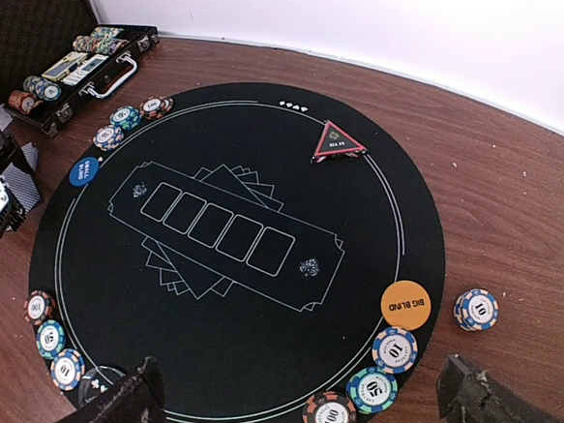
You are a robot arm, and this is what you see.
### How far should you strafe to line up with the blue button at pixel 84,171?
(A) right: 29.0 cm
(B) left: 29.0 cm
(B)

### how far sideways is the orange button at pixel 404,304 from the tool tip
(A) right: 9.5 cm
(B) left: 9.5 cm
(A)

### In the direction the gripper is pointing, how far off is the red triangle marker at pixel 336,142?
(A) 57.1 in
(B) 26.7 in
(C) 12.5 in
(C)

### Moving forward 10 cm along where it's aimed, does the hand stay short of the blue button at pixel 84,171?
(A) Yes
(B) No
(A)

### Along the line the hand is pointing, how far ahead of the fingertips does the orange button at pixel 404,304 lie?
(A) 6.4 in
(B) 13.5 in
(A)

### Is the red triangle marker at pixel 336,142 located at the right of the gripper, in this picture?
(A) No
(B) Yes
(B)

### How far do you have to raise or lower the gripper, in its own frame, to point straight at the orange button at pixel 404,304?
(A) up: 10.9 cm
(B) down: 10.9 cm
(B)

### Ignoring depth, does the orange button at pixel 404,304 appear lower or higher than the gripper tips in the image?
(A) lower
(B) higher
(B)

